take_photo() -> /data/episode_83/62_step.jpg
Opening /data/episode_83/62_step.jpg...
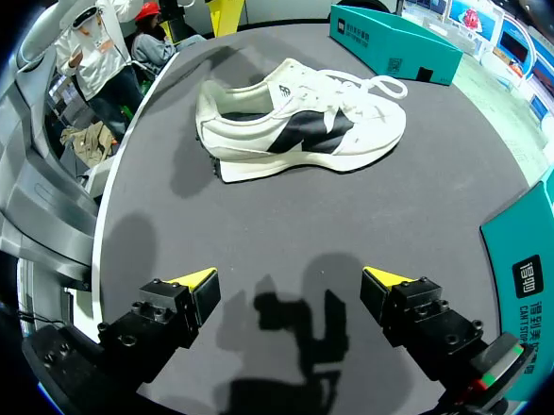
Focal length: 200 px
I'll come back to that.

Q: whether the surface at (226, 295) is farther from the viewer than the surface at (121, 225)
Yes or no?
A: no
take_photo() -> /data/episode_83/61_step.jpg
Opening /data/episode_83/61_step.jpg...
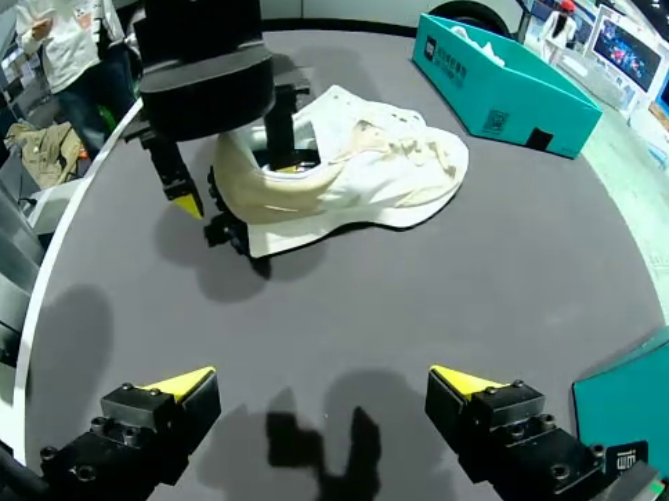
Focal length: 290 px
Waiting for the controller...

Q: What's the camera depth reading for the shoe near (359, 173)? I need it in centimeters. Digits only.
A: 23.5
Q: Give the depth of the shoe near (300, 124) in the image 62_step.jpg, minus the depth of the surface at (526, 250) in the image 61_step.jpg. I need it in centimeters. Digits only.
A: -10.4
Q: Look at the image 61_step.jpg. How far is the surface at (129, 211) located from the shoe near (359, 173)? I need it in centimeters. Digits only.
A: 28.7
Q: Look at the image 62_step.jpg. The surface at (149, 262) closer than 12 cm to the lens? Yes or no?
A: no
